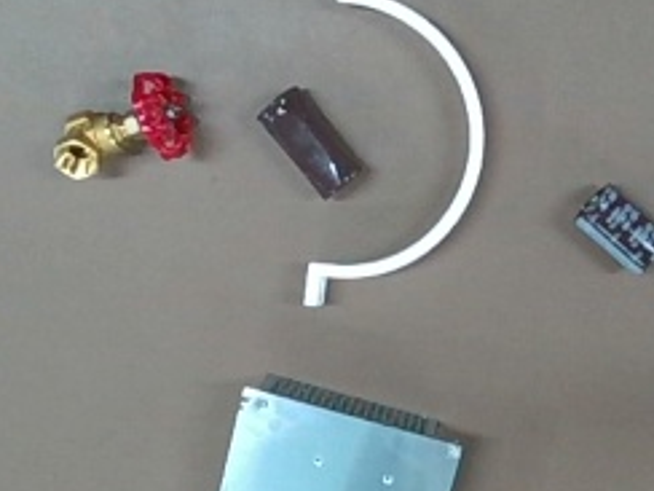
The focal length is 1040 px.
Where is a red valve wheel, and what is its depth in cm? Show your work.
Location: (162, 103)
Opposite edges: (144, 73), (185, 155)
Apparent span = √((185 - 144)² + (155 - 73)²) = 92 px
Actual span ≈ 5.0 cm
Distance from the camera = focal length × actual span / apparent span = 1040 × 5.0 / 92 = 56.5 cm
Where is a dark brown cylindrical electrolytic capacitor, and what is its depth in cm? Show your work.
Location: (298, 124)
Opposite edges: (276, 97), (346, 185)
Apparent span = √((346 - 276)² + (185 - 97)²) = 112 px
Actual span ≈ 6.4 cm
Distance from the camera = focal length × actual span / apparent span = 1040 × 6.4 / 112 = 59.4 cm
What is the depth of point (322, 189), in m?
0.599
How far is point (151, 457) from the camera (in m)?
0.649
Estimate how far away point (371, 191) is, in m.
0.613
